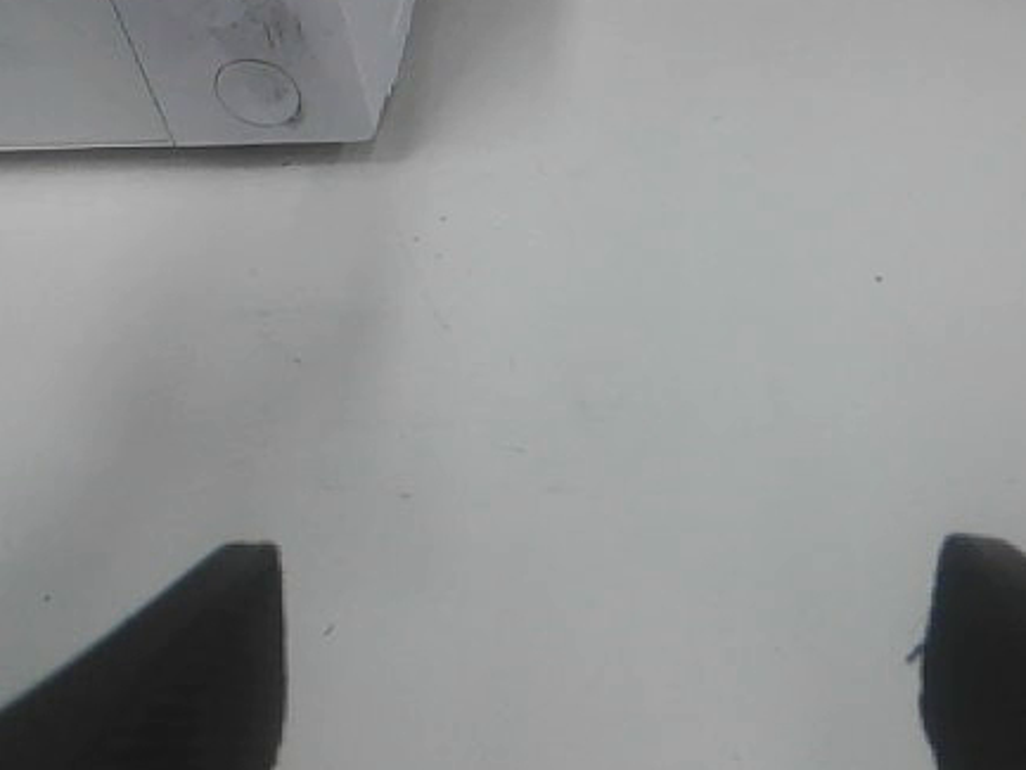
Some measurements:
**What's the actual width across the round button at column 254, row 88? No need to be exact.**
4 cm

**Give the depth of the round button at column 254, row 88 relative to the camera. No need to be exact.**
51 cm

